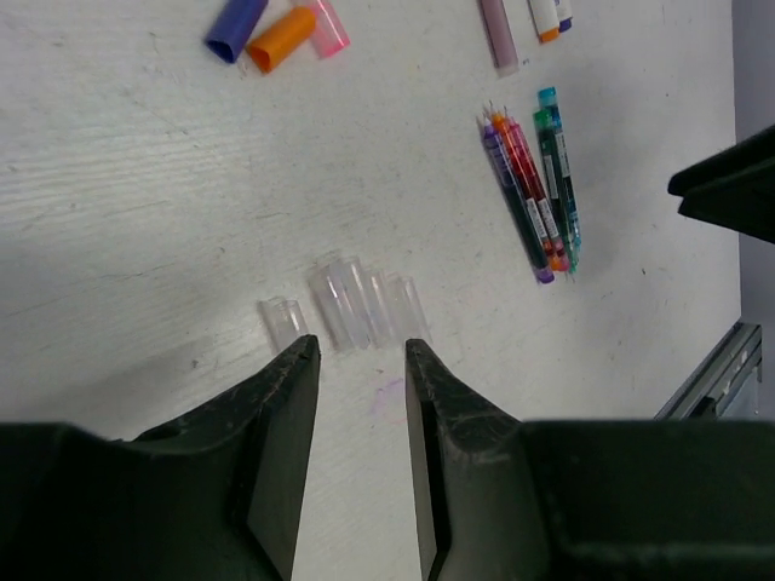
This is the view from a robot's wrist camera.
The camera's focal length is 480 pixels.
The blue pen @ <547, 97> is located 9.7 in from the end effector's fingertips.
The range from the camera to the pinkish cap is 8.1 in.
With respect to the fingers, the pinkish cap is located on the left.
